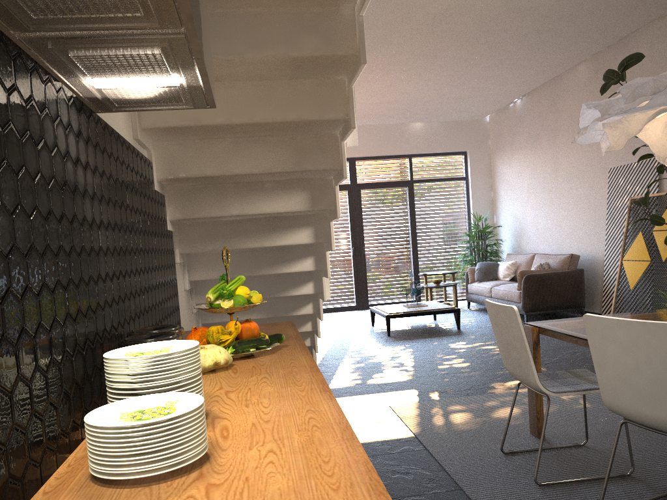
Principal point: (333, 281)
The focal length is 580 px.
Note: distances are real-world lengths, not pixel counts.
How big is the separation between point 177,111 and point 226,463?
1.68 meters

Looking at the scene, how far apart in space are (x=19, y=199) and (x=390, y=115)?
935 cm

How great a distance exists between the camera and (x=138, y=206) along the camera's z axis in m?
2.17

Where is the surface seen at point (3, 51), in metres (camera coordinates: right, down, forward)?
(-0.59, -0.41, 1.04)

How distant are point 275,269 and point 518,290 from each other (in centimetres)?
544

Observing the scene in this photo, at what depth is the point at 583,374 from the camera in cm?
324

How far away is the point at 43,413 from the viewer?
1.08 meters

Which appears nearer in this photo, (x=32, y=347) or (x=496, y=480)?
(x=32, y=347)

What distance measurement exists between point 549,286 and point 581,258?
35.5 inches

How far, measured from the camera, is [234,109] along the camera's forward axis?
2369mm

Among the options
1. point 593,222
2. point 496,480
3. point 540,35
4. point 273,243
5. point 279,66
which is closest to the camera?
point 279,66

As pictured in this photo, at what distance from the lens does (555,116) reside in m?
8.76

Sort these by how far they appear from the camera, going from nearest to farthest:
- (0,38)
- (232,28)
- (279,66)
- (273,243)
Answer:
1. (0,38)
2. (232,28)
3. (279,66)
4. (273,243)

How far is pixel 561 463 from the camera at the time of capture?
10.3 feet

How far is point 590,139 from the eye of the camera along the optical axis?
9.96 ft

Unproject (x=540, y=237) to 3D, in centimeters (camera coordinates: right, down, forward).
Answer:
(342, -74, 954)

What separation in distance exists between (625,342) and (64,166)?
2057mm

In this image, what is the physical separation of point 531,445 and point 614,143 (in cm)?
178

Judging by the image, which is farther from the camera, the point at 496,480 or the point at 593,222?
the point at 593,222

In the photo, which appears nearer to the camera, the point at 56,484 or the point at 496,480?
the point at 56,484

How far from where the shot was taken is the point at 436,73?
7535 millimetres

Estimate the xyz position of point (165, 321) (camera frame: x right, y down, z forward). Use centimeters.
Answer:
(-75, 18, 258)

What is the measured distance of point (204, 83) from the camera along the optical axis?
1.44m
